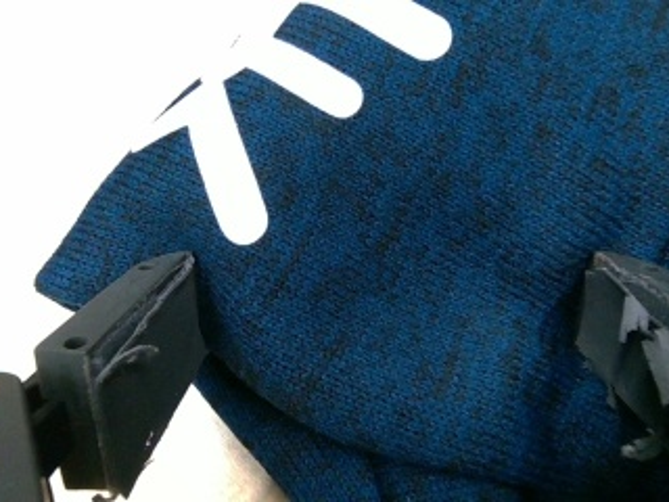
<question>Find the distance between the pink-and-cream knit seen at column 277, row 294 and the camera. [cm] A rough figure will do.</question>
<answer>There isn't a pink-and-cream knit in this view.</answer>
<question>Length of the straight line joining pixel column 481, row 346 and pixel column 356, row 187? [cm] A rough figure will do.</question>
<answer>5 cm</answer>
